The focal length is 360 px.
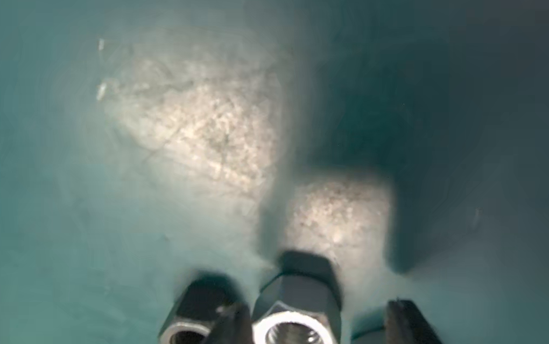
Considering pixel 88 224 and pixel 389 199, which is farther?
pixel 88 224

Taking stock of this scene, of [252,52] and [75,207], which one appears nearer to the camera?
[252,52]

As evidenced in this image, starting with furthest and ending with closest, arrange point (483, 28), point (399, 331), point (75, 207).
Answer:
point (75, 207)
point (399, 331)
point (483, 28)

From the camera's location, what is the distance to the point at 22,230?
0.387 feet

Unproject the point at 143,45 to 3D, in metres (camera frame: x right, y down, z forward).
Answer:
(-0.030, -0.028, 0.085)

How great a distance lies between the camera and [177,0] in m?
0.079

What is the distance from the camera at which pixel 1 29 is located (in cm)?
8.9

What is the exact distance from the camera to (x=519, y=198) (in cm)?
8.5

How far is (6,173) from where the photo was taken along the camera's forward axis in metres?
0.109

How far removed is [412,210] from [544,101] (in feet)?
0.125

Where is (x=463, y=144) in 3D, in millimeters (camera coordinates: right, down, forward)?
(45, -6, 82)

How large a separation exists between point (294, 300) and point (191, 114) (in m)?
0.054

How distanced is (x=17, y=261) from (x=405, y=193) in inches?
4.70

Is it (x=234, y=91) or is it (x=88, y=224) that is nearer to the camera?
(x=234, y=91)

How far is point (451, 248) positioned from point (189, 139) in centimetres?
7.4

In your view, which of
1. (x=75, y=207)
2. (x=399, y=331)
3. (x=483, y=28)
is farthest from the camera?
(x=75, y=207)

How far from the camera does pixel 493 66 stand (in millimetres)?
72

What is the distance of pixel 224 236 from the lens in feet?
0.348

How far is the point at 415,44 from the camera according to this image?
0.073m

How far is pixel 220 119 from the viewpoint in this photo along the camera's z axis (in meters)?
0.090

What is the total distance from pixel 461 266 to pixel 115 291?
10.4 cm

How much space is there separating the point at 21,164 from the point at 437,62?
0.111 m

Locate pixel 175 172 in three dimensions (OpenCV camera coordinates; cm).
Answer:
(-2.6, 0.0, 9.9)
